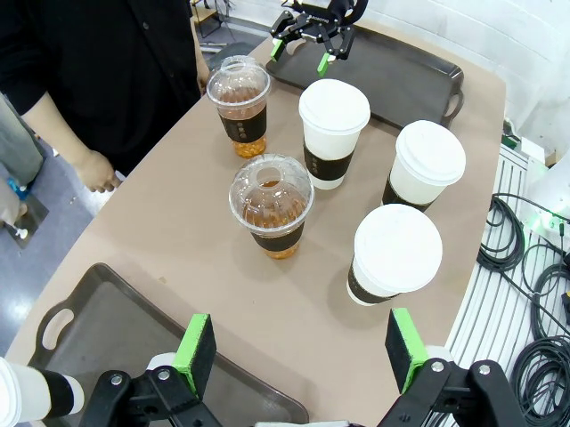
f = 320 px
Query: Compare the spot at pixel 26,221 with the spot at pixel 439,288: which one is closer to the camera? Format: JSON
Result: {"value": "spot at pixel 439,288"}
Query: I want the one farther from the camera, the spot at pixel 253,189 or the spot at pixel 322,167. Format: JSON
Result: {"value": "spot at pixel 322,167"}
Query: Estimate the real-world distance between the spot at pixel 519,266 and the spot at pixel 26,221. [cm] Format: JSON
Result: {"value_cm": 218.5}
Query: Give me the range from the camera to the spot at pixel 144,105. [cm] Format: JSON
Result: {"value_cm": 61.5}
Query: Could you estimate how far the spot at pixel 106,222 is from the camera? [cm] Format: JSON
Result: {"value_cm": 50.1}
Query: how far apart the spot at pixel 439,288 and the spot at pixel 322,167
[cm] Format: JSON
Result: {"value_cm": 25.2}
